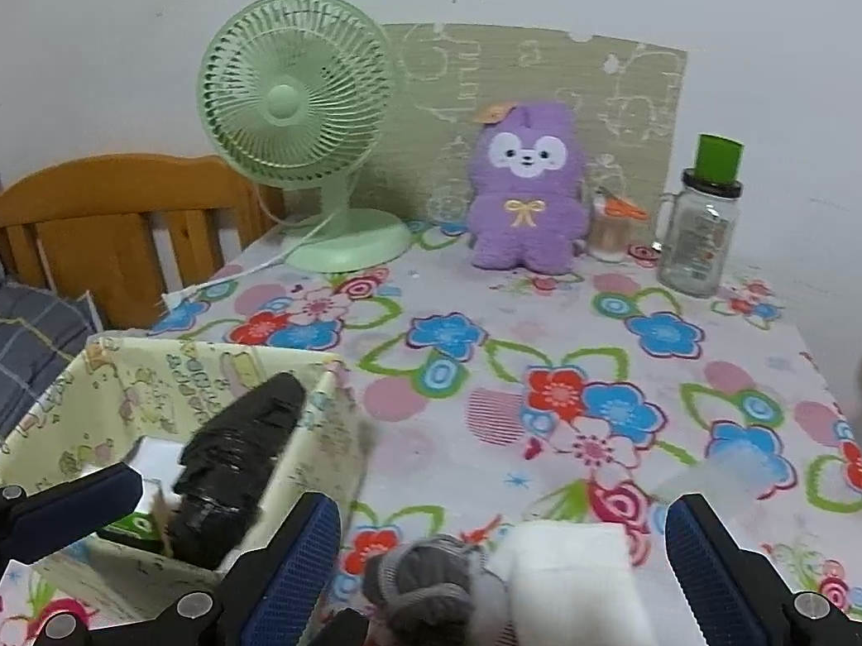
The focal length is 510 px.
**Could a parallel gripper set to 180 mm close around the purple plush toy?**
Yep

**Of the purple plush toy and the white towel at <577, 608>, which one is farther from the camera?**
The purple plush toy

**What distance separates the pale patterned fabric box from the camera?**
Around 293 mm

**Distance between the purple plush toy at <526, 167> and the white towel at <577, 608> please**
Around 472 mm

